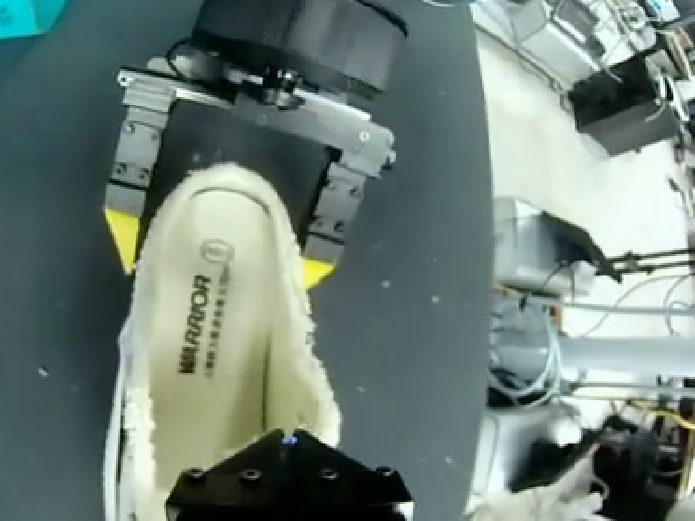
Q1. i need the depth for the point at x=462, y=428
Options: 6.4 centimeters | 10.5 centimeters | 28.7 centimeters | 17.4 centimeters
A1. 28.7 centimeters

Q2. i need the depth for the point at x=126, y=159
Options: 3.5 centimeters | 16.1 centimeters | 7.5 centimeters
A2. 16.1 centimeters

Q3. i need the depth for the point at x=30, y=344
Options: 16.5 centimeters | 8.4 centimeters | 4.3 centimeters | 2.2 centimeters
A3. 16.5 centimeters

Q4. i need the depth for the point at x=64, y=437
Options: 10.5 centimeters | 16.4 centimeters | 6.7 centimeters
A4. 16.4 centimeters

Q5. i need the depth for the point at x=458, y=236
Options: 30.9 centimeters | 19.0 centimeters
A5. 30.9 centimeters

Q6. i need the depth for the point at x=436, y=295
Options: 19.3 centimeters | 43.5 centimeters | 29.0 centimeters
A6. 29.0 centimeters

